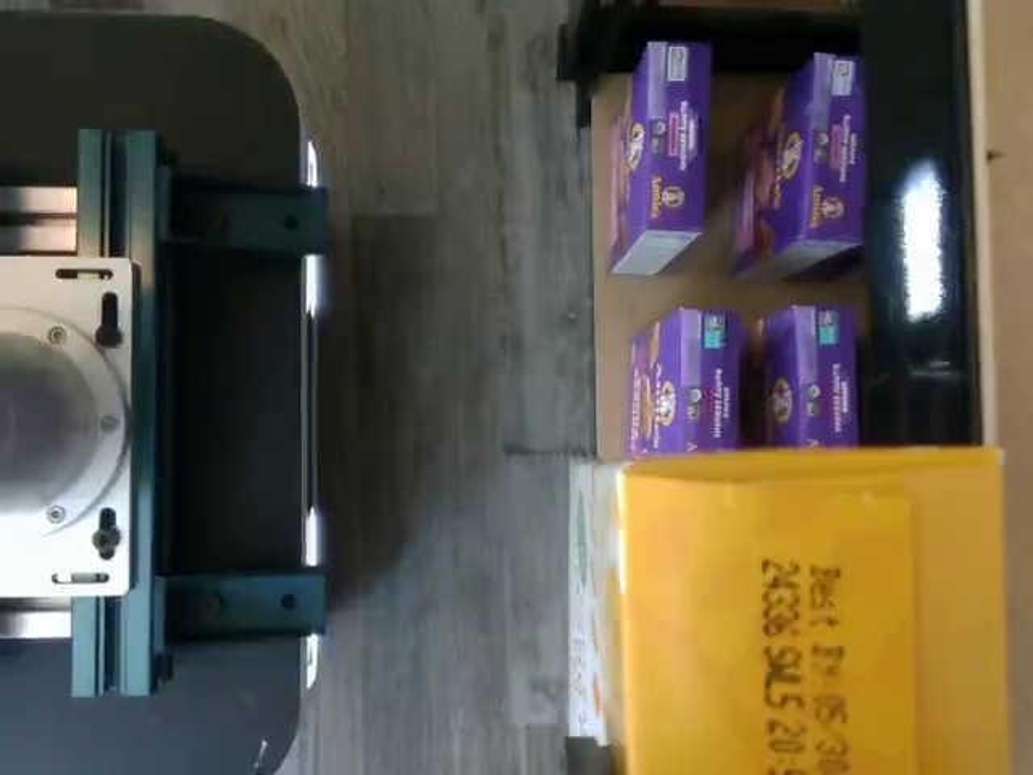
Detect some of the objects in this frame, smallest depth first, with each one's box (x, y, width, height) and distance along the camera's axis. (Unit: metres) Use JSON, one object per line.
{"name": "purple box", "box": [629, 308, 115, 149], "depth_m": 0.721}
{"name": "purple box", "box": [610, 42, 100, 232], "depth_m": 0.728}
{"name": "purple box", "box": [763, 307, 96, 140], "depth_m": 0.728}
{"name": "purple box", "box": [733, 53, 132, 226], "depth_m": 0.748}

